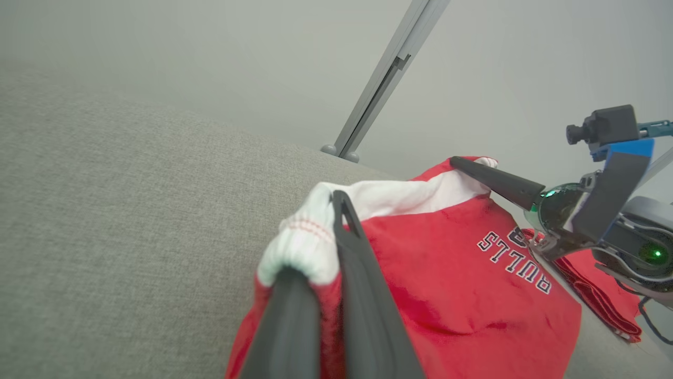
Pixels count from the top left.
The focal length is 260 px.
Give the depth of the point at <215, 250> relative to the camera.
I'd say 6.5 in.
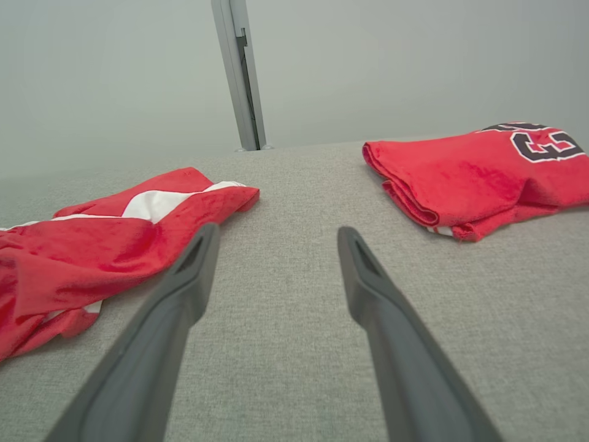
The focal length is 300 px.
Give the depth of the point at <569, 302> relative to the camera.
I'd say 8.2 in.
